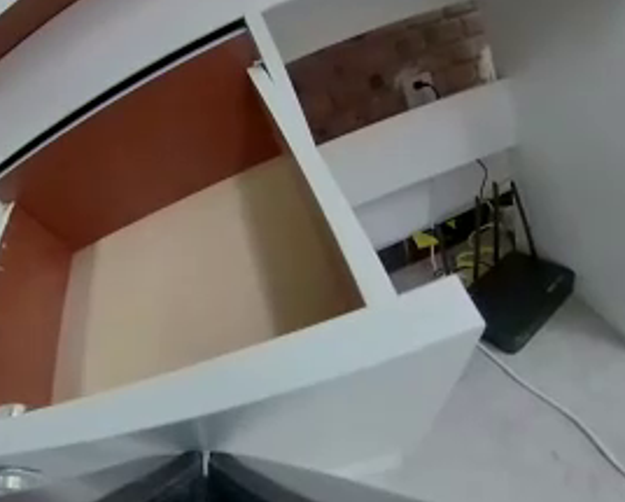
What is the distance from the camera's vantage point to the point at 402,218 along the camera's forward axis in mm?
949

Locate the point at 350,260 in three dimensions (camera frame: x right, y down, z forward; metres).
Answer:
(0.016, 0.004, 0.152)

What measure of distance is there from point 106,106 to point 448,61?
0.917m

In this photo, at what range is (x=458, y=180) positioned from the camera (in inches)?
37.38

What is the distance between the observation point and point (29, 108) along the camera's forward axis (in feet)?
0.756

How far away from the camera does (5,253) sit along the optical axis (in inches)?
9.66

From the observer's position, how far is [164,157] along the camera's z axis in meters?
0.315

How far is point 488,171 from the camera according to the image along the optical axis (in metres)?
0.942

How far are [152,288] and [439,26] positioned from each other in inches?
37.69

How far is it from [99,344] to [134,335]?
0.133 ft

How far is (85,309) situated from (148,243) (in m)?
0.095

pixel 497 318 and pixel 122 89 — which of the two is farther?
pixel 497 318

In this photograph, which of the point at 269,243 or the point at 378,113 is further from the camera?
the point at 378,113

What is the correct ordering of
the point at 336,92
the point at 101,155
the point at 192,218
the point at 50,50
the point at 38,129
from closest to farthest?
the point at 50,50
the point at 38,129
the point at 101,155
the point at 192,218
the point at 336,92

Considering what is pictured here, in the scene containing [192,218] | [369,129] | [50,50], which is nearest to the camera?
[50,50]

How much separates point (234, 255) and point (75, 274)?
20.1 cm

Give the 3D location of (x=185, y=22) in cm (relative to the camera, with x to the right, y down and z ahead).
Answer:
(-8.9, -18.3, 23.8)

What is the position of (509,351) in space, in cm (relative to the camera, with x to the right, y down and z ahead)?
(39.8, 18.9, 68.1)

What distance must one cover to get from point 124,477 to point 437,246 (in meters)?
1.020

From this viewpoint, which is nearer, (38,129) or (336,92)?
(38,129)

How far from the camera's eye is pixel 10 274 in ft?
0.798

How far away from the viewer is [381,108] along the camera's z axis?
88.8 cm

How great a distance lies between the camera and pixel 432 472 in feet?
1.736
